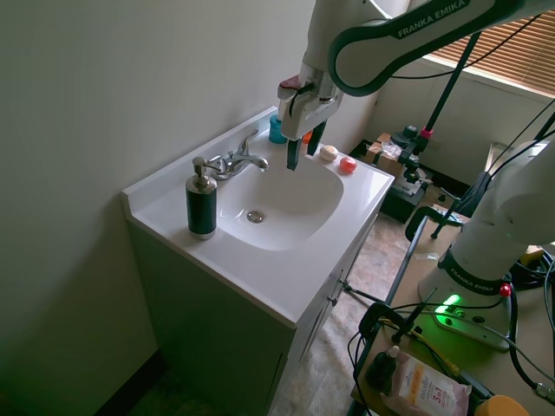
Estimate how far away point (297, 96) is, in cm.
63.3
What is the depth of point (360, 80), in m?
0.524
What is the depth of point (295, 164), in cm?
76.6
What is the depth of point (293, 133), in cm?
66.5
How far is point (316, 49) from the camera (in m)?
0.617
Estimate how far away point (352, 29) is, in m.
0.590
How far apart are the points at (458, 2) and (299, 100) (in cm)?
28.3
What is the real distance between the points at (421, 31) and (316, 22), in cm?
19.6
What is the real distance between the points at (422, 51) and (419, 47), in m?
0.008
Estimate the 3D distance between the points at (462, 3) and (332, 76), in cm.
19.3
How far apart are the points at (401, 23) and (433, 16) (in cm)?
4.0
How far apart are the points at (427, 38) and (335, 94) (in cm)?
22.1
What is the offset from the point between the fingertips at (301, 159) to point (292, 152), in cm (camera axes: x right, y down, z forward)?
-2.3, -0.6, -6.5
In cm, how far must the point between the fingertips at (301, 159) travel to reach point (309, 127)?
11.5
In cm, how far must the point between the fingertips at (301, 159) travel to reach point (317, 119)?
11.6
